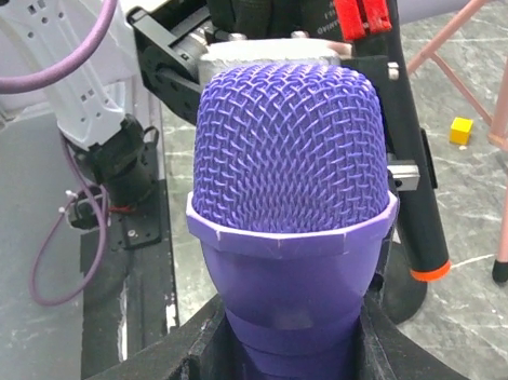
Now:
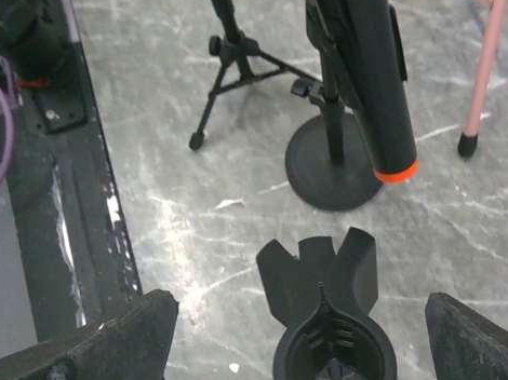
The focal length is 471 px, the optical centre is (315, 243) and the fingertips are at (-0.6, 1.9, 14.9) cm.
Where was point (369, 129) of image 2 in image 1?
[404, 229]
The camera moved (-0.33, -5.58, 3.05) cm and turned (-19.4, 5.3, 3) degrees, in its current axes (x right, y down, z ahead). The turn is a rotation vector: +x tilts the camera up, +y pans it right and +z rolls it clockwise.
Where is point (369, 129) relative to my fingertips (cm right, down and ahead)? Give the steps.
Same point in image 1: (404, 229)
Lens distortion: small
Without the rotation = (404, 229) rotated by (19.4, -5.3, -3) degrees = (359, 59)
Disparity in y = 59 - 129 = -70 px
Pixels from centre = 59 - 243 = -184 px
Depth = (focal length * move down - pixels from centre * move ahead) / disparity = (471 * (-5.58) - (-184) * 3.05) / (-70) = (-2628.18 - (-561.2)) / (-70) = -2066.98 / (-70) = 29.5 cm
Right of the camera = (x - centre x) * depth / focal length = (369 - 315) * 29.5 / 471 = 3.4 cm
Down from the camera = (y - centre y) * depth / focal length = (129 - 243) * 29.5 / 471 = -7.1 cm
From the fingertips = (right, down, depth) - fingertips = (3.4, -7.1, 29.5) - (-0.6, 1.9, 14.9) = (4.0, -9.0, 14.6) cm
Would the fingertips close on that exact spot? no
